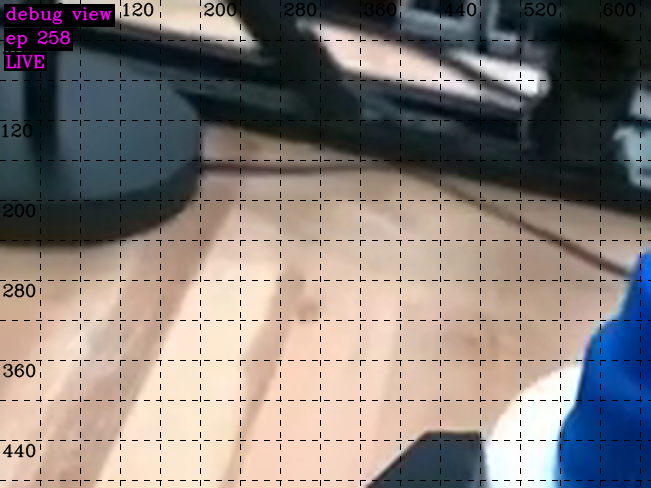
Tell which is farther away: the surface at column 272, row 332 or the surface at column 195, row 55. surface at column 195, row 55
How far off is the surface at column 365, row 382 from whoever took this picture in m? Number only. 0.459
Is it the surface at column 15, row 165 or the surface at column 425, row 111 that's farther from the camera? surface at column 425, row 111
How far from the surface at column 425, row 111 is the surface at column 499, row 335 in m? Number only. 0.197
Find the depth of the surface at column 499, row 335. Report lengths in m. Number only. 0.497
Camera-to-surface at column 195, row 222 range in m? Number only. 0.547
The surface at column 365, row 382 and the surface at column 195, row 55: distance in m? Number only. 0.274
